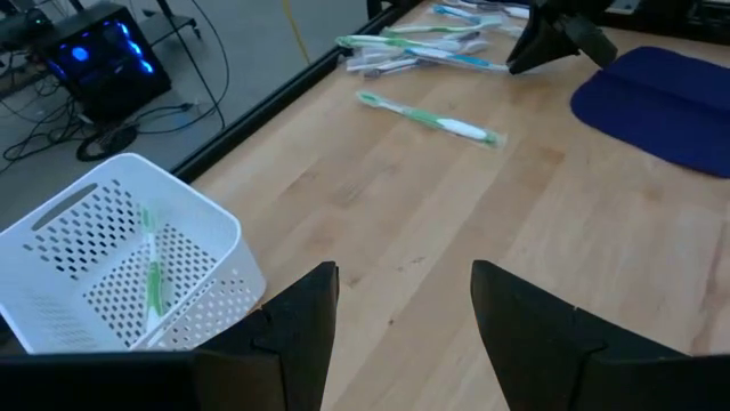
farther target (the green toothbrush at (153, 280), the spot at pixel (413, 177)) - The spot at pixel (413, 177).
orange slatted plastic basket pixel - No orange slatted plastic basket visible.
